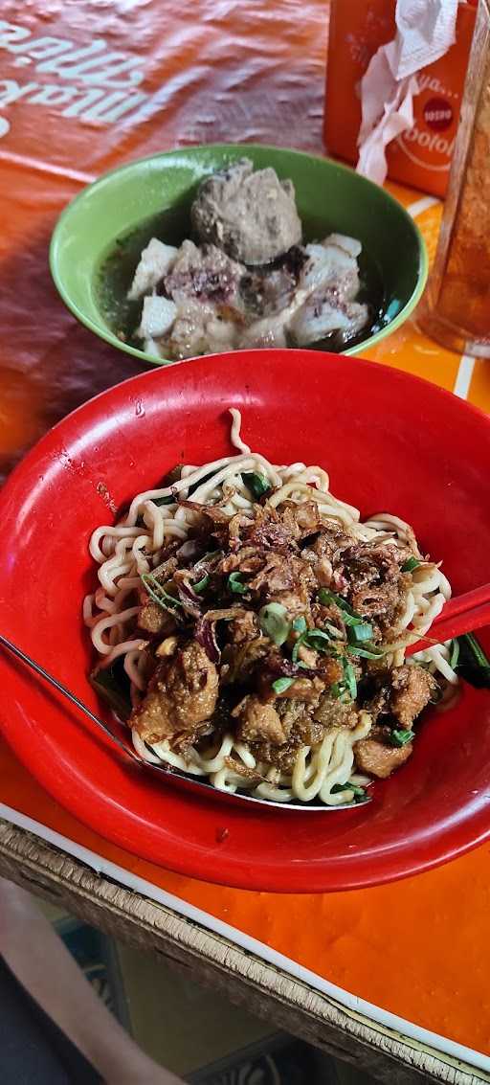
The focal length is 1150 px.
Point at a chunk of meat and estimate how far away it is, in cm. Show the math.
Position in the image: (247, 213)
Edge pixels: (198, 191), (300, 237)
Apparent span = √((300 - 198)² + (237 - 191)²) = 112 px
Real span ≈ 4.7 cm
Depth = focal length × real span / apparent span = 1150 × 4.7 / 112 = 48.3 cm
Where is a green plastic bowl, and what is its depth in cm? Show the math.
Position in the image: (167, 214)
Edge pixels: (54, 235), (414, 225)
Apparent span = √((414 - 54)² + (235 - 225)²) = 360 px
Real span ≈ 15.4 cm
Depth = focal length × real span / apparent span = 1150 × 15.4 / 360 = 49.2 cm
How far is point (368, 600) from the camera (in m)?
0.363
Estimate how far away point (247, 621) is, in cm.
34.8
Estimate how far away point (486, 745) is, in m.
0.345
